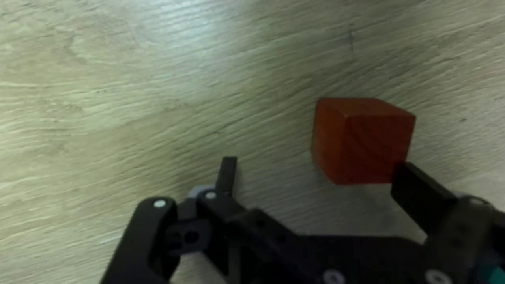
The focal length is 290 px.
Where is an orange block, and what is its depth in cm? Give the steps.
Pixel: (363, 128)
Edge pixels: (312, 140), (410, 141)
Size in pixels = sqrt((410 - 312)^2 + (141 - 140)^2) = 98 px
Actual size: about 5.3 cm
Depth = focal length * actual size / size in pixels = 290 * 5.3 / 98 = 15.7 cm
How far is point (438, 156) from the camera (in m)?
0.20
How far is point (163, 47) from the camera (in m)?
0.16
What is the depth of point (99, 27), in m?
0.15
